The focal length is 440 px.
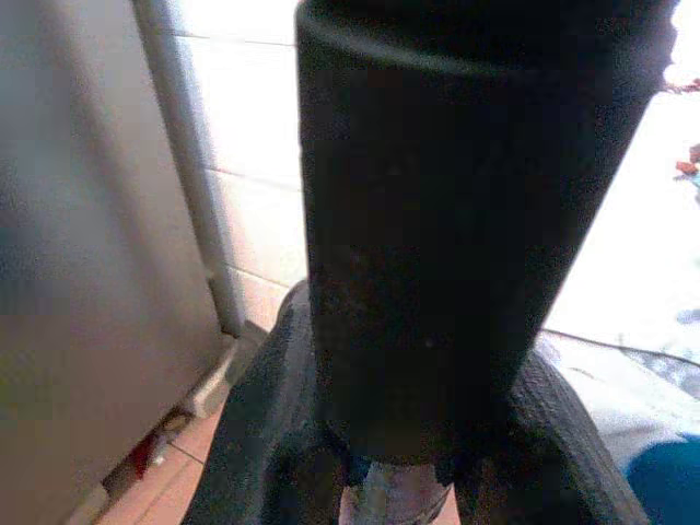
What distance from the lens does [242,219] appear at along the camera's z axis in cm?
84.9

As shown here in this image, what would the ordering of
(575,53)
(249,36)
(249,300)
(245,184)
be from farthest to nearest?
1. (249,300)
2. (245,184)
3. (249,36)
4. (575,53)

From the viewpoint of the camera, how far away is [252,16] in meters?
0.615

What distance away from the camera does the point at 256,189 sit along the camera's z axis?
789mm

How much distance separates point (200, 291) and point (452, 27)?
0.889 meters

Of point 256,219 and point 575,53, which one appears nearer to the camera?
point 575,53

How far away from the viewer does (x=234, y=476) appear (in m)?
0.055

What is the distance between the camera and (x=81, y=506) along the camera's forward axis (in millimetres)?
754

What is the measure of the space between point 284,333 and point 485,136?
4.2cm

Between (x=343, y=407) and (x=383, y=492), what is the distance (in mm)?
22

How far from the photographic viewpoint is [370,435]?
2.47 inches

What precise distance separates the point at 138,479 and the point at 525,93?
3.271 feet

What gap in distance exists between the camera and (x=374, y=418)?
6.1 centimetres

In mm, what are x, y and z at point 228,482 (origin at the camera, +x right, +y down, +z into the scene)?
(-15, 28, 55)

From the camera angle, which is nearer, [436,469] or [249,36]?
[436,469]

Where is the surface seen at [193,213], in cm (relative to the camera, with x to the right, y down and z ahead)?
(-32.2, -9.7, 91.6)

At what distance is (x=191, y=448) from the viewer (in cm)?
89.5

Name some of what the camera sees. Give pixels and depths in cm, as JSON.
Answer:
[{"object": "fat black cap", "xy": [469, 197], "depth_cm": 5.3}]
